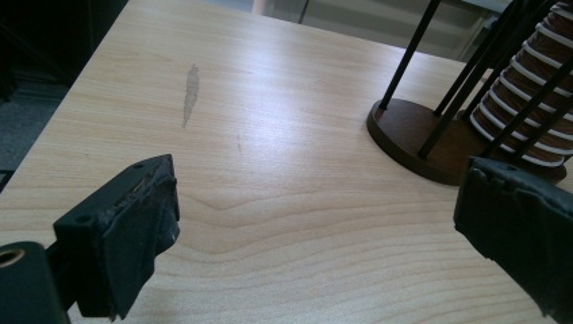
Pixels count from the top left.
farther object (the surface at column 181, row 122 | the surface at column 360, row 254) - the surface at column 181, row 122
depth at the surface at column 314, row 294 - 130mm
camera-nearest of the surface at column 446, row 16 and the surface at column 115, row 243 - the surface at column 115, row 243
direct distance the surface at column 410, row 263–the surface at column 314, row 294 - 61mm
distance from camera to the surface at column 130, row 146 - 169mm
line length the surface at column 360, row 254 to the surface at column 181, row 122 - 140mm
camera depth of the surface at column 410, row 263 - 157mm
